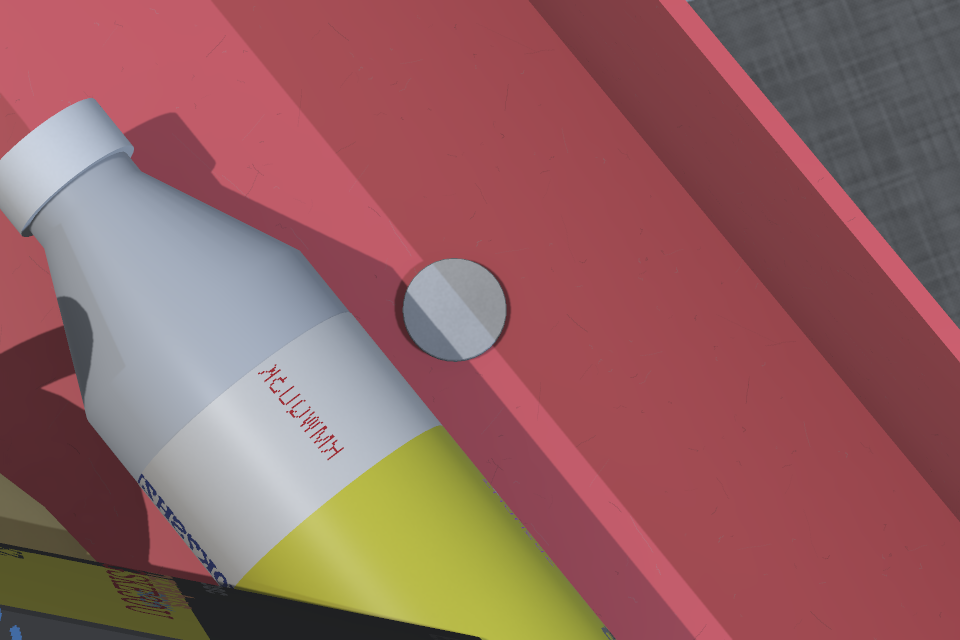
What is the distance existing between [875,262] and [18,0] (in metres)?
0.22

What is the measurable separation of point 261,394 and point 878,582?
5.74 inches

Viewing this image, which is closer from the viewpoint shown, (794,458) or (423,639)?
(423,639)

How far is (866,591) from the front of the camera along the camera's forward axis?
937mm

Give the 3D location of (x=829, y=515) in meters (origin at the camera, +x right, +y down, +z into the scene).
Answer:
(0.075, 0.042, 0.940)

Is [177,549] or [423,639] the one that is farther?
[177,549]

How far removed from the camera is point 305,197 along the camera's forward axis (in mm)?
949

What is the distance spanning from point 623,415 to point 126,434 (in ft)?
0.37

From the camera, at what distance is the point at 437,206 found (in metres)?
0.95

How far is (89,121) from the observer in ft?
2.99

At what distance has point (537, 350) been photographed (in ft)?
3.10

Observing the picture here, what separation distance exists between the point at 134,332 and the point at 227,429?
0.03 metres

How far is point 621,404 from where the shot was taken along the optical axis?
0.94m

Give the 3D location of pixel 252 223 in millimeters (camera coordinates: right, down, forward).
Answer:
(-49, -21, 948)

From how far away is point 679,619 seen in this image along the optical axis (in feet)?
3.07

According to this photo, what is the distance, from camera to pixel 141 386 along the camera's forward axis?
0.89 m

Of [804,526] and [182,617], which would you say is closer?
[182,617]
